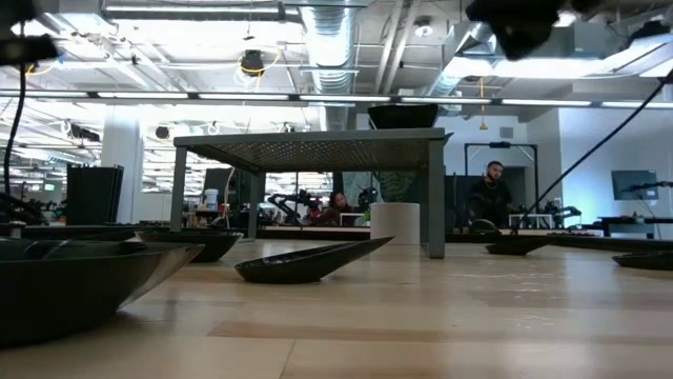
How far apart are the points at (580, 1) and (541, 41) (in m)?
0.040
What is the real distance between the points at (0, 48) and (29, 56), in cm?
1.6
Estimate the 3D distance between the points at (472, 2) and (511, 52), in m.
0.111
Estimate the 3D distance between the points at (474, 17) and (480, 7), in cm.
0.8
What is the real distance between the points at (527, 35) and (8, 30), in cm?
43.0
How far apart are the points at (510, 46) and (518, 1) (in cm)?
11.1
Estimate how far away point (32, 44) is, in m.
0.267
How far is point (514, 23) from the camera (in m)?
0.261
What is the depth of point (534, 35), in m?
0.283
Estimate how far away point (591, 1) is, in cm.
25.9
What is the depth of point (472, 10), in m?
0.248
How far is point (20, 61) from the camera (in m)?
0.261
